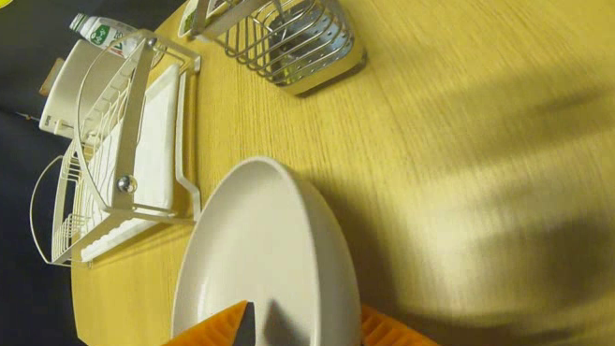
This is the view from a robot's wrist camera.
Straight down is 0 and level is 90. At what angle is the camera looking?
about 41°
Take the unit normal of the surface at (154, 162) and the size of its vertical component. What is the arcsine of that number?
about 86°
